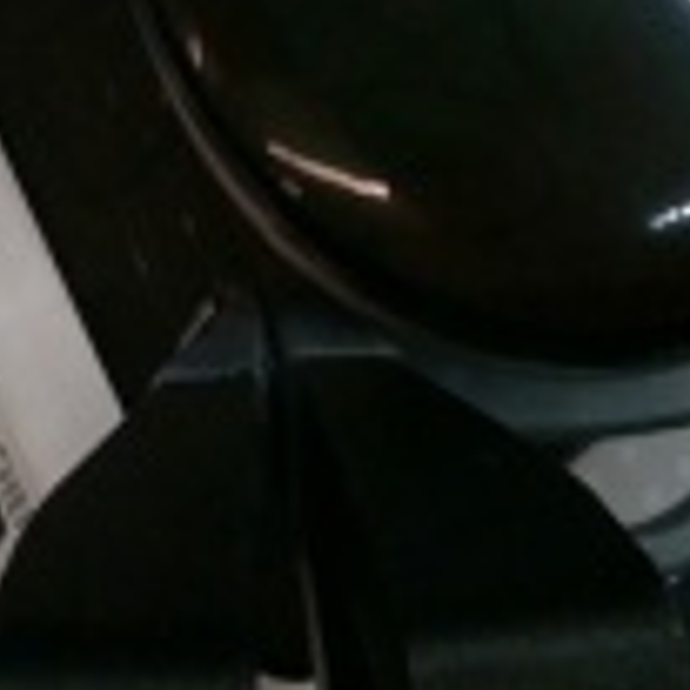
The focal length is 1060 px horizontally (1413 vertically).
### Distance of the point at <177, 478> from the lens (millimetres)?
93 millimetres

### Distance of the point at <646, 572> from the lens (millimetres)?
83 millimetres

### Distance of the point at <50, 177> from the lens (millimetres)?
171 millimetres

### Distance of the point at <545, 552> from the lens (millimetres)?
85 millimetres

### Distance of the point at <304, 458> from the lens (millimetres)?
116 millimetres

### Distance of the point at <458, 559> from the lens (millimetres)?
84 millimetres

